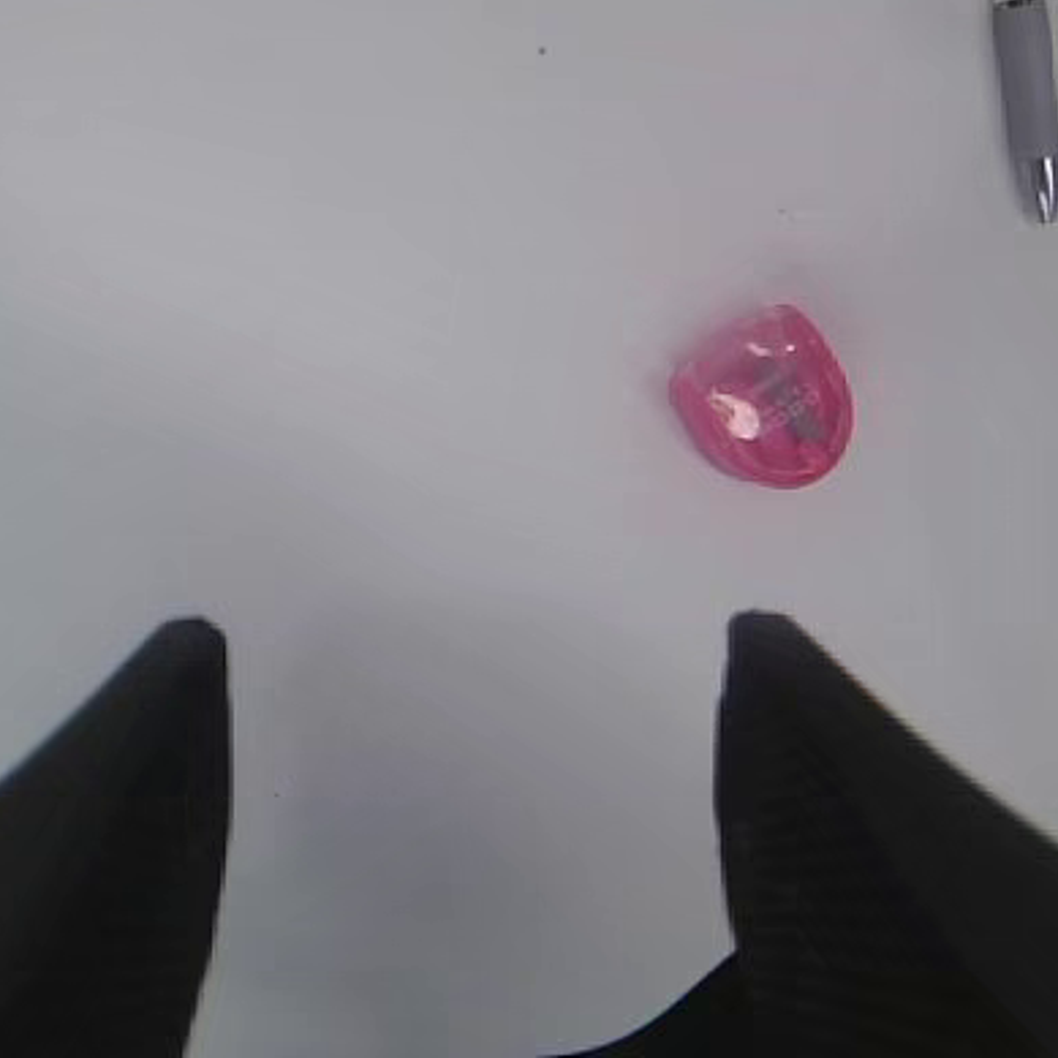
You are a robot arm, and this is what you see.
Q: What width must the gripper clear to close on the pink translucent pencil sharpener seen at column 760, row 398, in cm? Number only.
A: 3.8
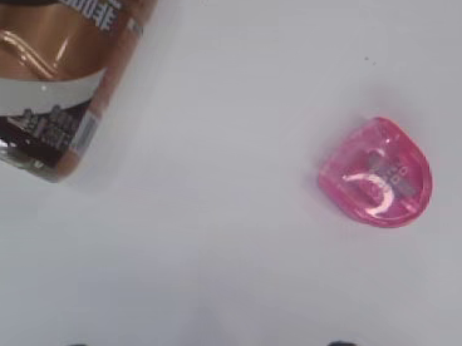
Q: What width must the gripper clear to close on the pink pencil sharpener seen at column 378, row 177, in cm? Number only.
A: 4.0
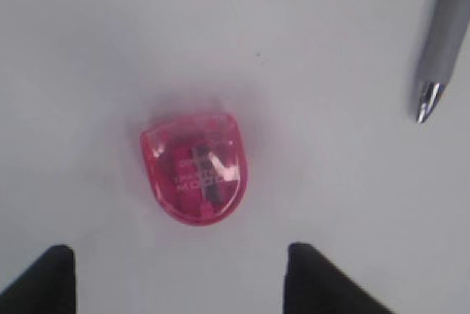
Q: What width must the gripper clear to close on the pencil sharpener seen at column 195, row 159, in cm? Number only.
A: 3.6
